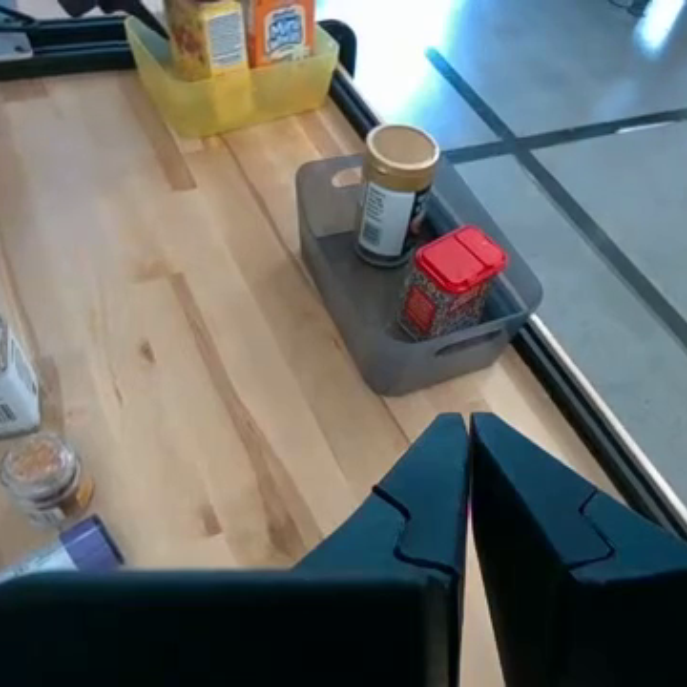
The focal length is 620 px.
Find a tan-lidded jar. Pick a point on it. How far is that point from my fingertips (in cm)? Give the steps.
Where the fingertips would meet: pixel (480, 448), depth ≈ 10.9 cm
Tan-lidded jar: pixel (405, 151), depth ≈ 48.4 cm
Ahead = object depth - fingertip depth = 48.4 - 10.9 = 37.5 cm
Right of the fingertips ≈ -2.2 cm
Down from the fingertips ≈ -16.7 cm
Straight-line distance = sqrt(ahead^2 + right^2 + down^2) = sqrt(37.5^2 + (-2.2)^2 + (-16.7)^2) = 41.1 cm
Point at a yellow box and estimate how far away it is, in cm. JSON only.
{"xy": [222, 104], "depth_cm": 61.0}
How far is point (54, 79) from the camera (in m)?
0.629
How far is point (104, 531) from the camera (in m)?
0.355
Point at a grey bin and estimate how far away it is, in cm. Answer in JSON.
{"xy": [405, 365], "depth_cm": 44.8}
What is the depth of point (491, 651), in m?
0.389
